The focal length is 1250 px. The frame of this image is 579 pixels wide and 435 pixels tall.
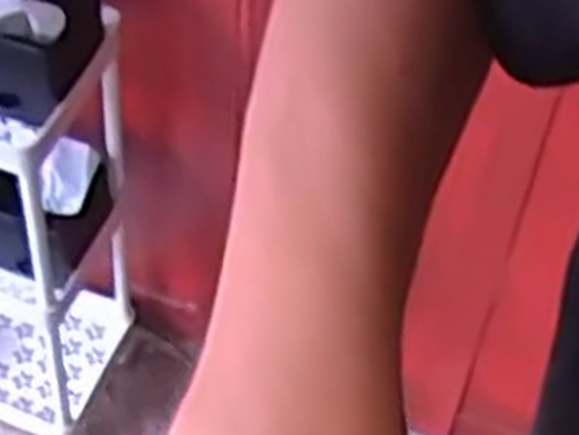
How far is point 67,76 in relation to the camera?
121.6 centimetres

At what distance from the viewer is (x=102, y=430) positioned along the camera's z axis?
5.324 feet

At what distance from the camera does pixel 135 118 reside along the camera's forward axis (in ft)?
4.489

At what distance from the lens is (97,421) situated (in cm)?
162.2

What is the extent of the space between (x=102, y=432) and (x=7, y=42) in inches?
25.35

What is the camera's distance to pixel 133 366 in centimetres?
168.1

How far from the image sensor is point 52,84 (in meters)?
1.219

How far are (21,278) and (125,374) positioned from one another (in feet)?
0.974

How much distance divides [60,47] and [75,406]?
1.969ft

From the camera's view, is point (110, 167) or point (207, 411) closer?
point (207, 411)

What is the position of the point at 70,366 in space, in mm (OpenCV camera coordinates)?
(-290, 197, 1645)

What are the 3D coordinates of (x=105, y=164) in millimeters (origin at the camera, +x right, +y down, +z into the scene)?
(-207, -60, 1397)

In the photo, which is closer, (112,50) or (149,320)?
(112,50)

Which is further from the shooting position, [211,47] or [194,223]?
[194,223]

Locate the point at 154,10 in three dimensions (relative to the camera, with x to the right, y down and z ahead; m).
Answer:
(-0.136, -0.209, 1.245)

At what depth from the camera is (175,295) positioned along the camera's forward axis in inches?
64.51

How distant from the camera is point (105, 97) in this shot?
1.308 meters

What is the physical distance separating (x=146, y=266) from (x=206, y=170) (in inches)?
6.77

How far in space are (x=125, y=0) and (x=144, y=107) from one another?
0.597ft

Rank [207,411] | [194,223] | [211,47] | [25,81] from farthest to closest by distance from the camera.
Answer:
[194,223], [211,47], [25,81], [207,411]

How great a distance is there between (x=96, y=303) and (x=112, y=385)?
0.115 metres

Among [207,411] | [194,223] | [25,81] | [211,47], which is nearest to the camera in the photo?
[207,411]

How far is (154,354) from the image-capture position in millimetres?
1697
